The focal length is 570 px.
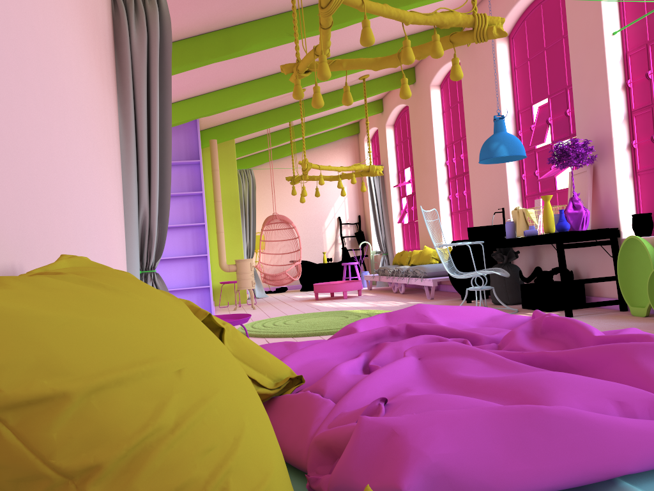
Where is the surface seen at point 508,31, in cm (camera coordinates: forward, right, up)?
(755, 242, 294)

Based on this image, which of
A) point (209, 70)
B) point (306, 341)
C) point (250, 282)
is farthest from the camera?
point (250, 282)

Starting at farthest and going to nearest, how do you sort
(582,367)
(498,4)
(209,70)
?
(498,4), (209,70), (582,367)

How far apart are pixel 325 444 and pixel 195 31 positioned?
5.22 metres

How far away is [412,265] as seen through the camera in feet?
32.6

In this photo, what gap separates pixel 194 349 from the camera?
1.04 m

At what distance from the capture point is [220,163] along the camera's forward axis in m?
10.7

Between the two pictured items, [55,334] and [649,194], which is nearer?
[55,334]

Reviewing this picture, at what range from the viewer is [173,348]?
98cm

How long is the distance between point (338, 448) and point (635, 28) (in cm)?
576

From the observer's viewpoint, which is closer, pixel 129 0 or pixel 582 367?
pixel 582 367

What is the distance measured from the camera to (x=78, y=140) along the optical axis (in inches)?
101

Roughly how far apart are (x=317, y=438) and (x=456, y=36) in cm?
383

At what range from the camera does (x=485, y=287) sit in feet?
20.2

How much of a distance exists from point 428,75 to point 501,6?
8.30 feet

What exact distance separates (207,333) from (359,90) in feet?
31.5

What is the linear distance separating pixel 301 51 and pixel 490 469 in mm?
6963

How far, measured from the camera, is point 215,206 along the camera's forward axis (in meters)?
9.24

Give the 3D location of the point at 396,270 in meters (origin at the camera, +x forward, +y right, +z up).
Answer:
(9.88, 1.22, -0.31)

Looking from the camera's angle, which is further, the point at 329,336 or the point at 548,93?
the point at 548,93

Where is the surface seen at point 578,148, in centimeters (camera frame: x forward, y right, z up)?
(567, 252, 103)

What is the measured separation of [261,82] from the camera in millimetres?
7862

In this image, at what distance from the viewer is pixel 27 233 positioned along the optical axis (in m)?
1.75
